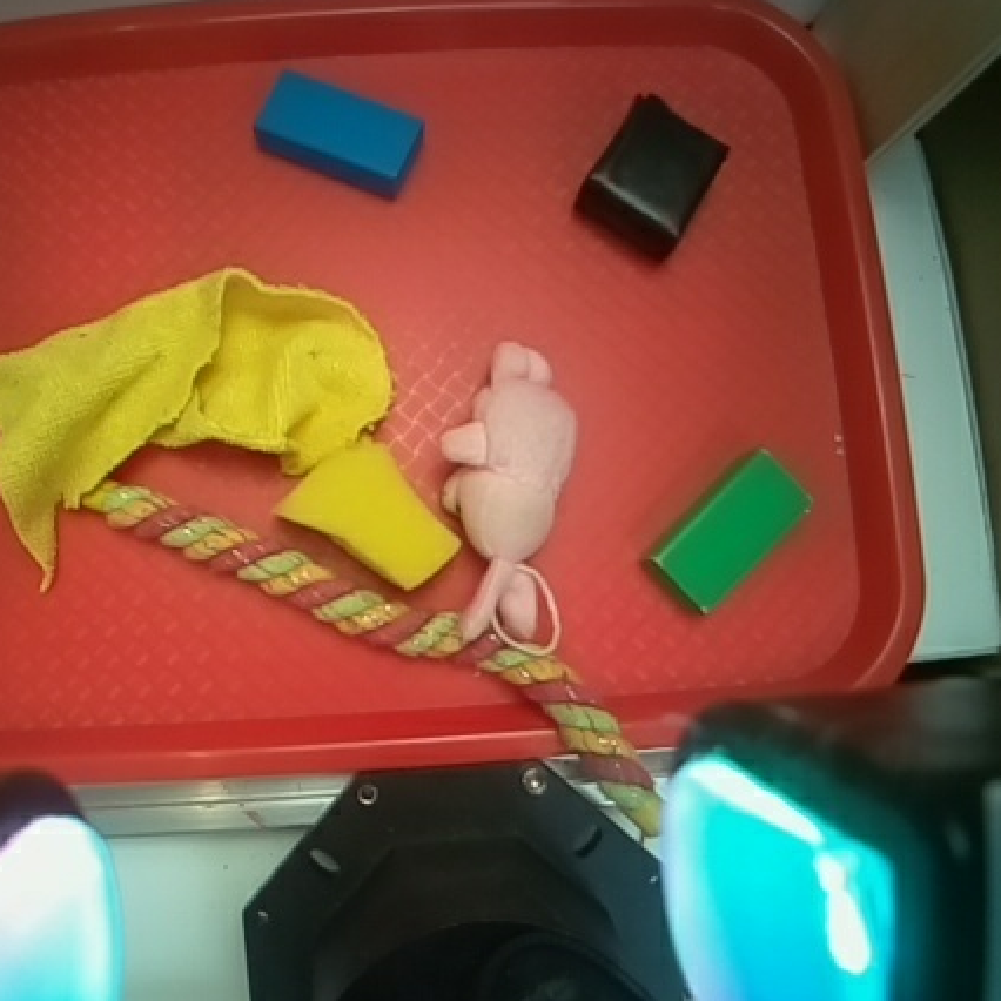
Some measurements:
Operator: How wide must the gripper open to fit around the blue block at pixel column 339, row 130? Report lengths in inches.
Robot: 1.3 in
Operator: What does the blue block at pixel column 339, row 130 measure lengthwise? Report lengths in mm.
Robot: 61 mm
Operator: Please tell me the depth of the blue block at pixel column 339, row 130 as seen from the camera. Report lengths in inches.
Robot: 11.5 in
